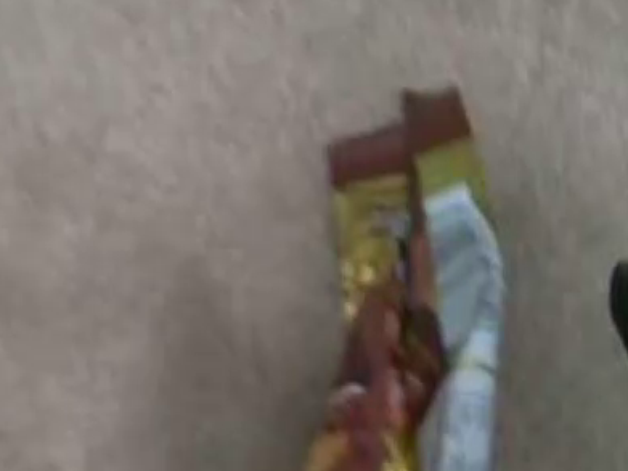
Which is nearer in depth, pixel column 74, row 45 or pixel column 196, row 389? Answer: Pixel column 196, row 389 is the nearer one.
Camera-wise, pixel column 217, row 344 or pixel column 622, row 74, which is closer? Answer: Pixel column 217, row 344, it seems.
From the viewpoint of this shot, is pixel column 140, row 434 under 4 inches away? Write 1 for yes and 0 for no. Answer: 0
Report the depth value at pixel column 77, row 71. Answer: Roughly 8.6 inches from the viewpoint.
